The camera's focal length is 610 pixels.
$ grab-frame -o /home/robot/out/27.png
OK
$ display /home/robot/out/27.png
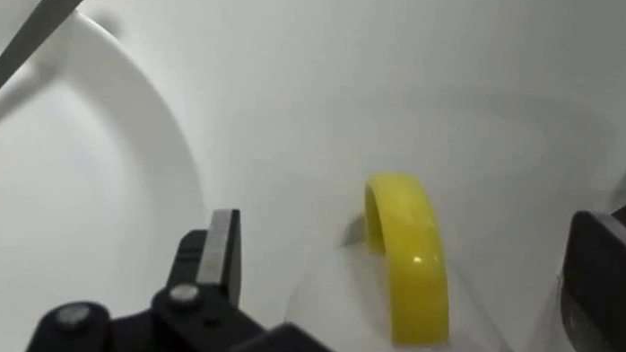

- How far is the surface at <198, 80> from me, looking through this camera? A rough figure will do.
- The camera's distance to the surface at <198, 80> comes out to 23 cm.
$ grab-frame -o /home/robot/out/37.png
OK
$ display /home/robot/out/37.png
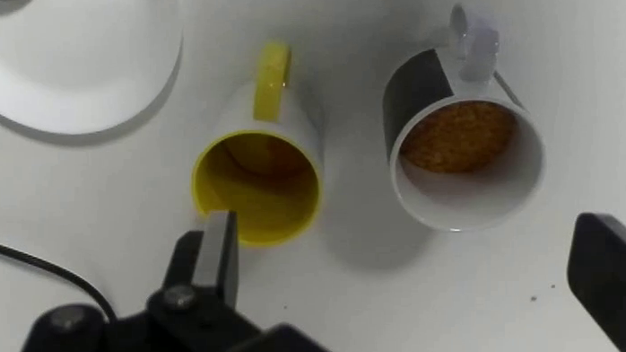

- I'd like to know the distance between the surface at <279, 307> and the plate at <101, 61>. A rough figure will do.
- The 3D distance between the surface at <279, 307> and the plate at <101, 61> comes to 25 cm.
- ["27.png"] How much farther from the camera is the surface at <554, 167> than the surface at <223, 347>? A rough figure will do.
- Compared with the surface at <223, 347>, the surface at <554, 167> is farther from the lens by 14 cm.
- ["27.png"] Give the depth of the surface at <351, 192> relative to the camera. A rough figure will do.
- The camera's distance to the surface at <351, 192> comes out to 24 cm.
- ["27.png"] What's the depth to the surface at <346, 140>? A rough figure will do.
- The distance from the camera to the surface at <346, 140> is 24 cm.
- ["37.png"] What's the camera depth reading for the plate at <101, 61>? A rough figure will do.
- The distance between the lens and the plate at <101, 61> is 43 cm.
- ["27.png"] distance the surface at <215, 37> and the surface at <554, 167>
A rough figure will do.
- Measured in 3D, the distance from the surface at <215, 37> to the surface at <554, 167> is 14 cm.
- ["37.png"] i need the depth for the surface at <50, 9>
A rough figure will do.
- The z-distance from the camera to the surface at <50, 9> is 41 cm.
